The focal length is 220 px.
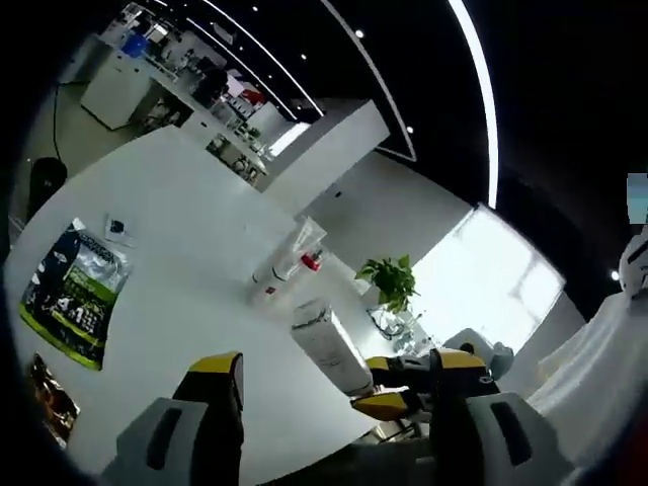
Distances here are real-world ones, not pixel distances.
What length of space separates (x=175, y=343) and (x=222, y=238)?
309 millimetres

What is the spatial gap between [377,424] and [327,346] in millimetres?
390

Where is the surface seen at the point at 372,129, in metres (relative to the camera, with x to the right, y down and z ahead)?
(0.575, -1.906, 2.781)

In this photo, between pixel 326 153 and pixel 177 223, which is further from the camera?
pixel 326 153

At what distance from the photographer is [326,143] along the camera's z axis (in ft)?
8.742

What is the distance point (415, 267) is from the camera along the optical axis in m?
2.742

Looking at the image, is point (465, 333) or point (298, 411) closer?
point (465, 333)

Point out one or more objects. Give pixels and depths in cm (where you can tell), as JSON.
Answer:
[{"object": "red collar", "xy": [312, 262], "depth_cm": 40.5}, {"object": "green printed bag", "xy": [71, 294]}, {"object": "small gold snack packet", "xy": [49, 400]}, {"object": "potted plant", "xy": [391, 278], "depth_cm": 123.6}, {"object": "tall white tube", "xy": [276, 276], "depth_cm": 35.4}, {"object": "small flat sachet", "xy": [116, 228]}]

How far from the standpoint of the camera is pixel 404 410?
145mm

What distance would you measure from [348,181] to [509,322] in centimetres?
342.4

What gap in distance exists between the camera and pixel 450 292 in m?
2.422

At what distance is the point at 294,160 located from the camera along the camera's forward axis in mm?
2651

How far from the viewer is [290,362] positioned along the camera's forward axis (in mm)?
327

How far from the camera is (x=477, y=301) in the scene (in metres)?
2.210

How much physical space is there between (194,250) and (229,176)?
0.677 meters

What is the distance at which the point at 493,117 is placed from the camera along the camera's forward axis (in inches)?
45.68

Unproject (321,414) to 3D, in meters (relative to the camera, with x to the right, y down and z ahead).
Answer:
(-0.020, 0.253, 0.271)

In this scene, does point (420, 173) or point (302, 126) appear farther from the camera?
point (302, 126)
